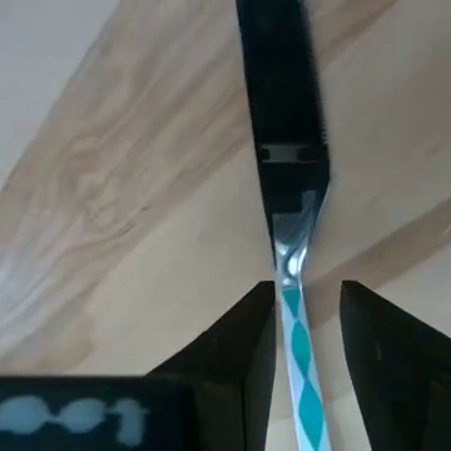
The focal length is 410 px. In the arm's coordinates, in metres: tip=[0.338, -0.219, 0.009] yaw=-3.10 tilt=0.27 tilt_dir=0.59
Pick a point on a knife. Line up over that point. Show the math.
Knife: pixel (281, 79)
Where the gripper would land: (317, 280)
Error right in the image: about -0.011 m
Error up in the image: about 0.055 m
Image right, in the arm's axes = (cos(yaw), sin(yaw)) = (cos(-3.10), sin(-3.10)) = (-0.999, -0.042)
Image up, in the arm's axes = (-sin(yaw), cos(yaw)) = (0.042, -0.999)
Move = error right * image right + error up * image up = -0.011 * (-0.999, -0.042) + 0.055 * (0.042, -0.999) = (0.013, -0.054) m
New position = tip + move = (0.338, -0.219) + (0.013, -0.054) = (0.351, -0.273) m
Distance to move = sqrt(0.013^2 + (-0.054)^2) = 0.056 m
Lined up to begin with (within 0.02 m)? 0.056 >= 0.02, so no
